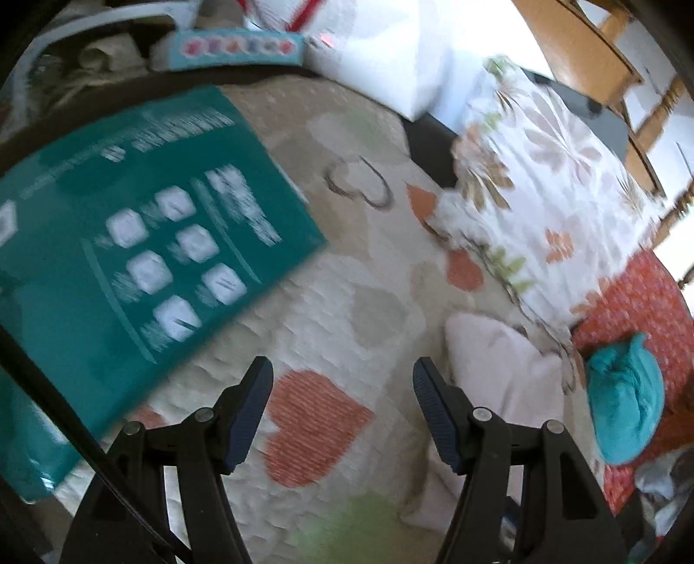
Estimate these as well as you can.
Q: Where along the depth axis is the teal box at (130, 260), counting from the camera, in inches? Answer in a sentence.
A: The distance between the camera and the teal box at (130, 260) comes out to 5 in.
Q: distance camera point (436, 387)
Use inches. Answer in a sentence.
A: The picture puts point (436, 387) at a depth of 4 in.
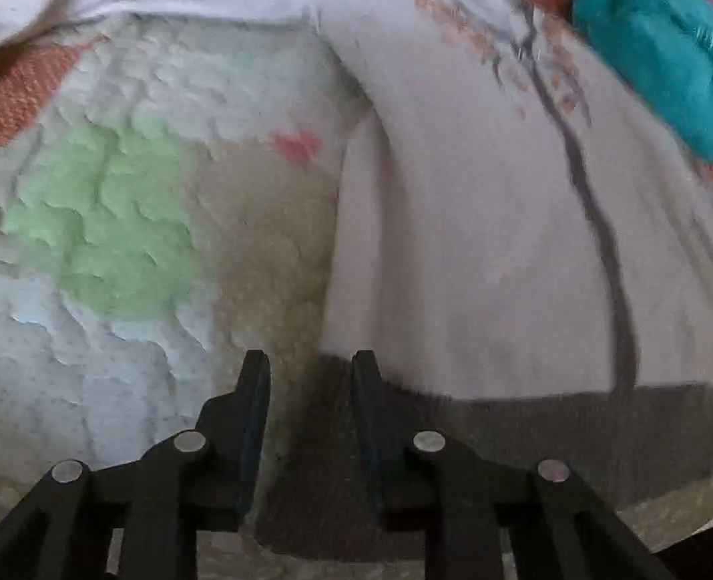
Q: Where along the depth axis is the quilt at (98, 236), counting from the camera, in inches? Answer in a sentence.
A: The distance between the camera and the quilt at (98, 236) comes out to 5 in.
Q: distance camera the pale cardigan at (479, 222)
Use inches. Answer in a sentence.
A: The picture puts the pale cardigan at (479, 222) at a depth of 8 in.
